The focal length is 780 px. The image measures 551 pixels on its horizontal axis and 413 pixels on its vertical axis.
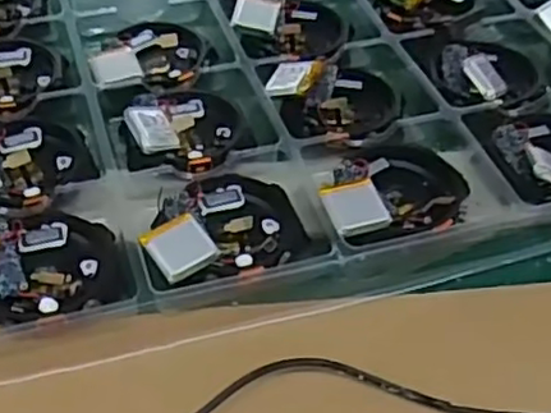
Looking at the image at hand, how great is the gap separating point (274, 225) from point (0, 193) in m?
0.106

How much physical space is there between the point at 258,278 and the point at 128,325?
4.9 cm

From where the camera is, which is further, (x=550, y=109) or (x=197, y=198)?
(x=550, y=109)

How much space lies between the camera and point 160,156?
0.315 m

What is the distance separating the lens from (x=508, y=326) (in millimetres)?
285

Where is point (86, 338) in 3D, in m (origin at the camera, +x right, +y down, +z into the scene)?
(-0.065, 0.045, 0.263)

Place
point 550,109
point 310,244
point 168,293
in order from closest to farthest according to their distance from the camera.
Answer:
point 168,293 < point 310,244 < point 550,109

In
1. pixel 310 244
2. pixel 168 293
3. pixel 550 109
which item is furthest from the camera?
pixel 550 109

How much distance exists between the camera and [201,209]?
0.300 meters

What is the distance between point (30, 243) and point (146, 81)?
98mm

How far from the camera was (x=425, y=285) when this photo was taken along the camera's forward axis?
295 mm

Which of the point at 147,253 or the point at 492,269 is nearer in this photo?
the point at 147,253

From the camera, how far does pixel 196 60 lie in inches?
14.45

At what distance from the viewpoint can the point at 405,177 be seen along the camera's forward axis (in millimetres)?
321

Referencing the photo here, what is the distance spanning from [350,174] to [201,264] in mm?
73

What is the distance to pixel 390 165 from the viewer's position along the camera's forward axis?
0.323 meters

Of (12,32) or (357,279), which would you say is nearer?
(357,279)

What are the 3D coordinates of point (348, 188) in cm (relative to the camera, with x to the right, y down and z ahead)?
(2.8, -0.7, 30.0)

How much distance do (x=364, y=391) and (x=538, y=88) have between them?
0.173 m

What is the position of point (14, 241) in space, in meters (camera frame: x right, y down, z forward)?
(-0.096, 0.013, 0.279)

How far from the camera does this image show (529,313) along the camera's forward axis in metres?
0.289

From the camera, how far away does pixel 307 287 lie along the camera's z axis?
278 millimetres

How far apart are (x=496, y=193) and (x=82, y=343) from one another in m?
0.172
